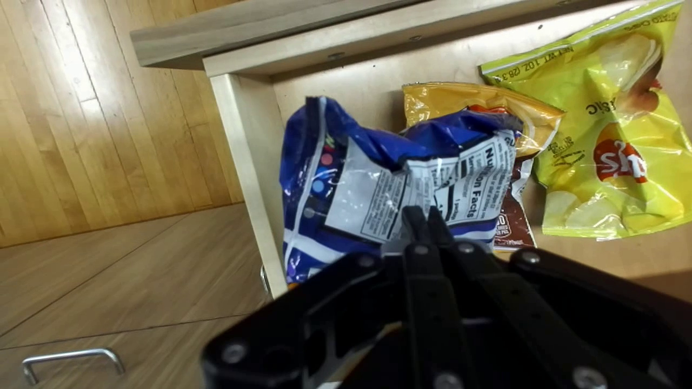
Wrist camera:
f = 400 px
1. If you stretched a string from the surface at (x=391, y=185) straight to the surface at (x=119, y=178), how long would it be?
About 1209 millimetres.
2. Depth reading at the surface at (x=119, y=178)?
About 1156 millimetres.
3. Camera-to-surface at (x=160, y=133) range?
About 1105 millimetres.
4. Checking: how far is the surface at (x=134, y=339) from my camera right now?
About 450 millimetres.
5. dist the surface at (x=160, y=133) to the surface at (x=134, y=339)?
About 788 millimetres.
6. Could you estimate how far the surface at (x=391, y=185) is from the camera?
About 161 millimetres.
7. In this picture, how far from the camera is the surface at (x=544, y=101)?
About 282 millimetres.
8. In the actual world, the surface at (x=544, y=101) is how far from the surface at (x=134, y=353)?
About 453 millimetres.
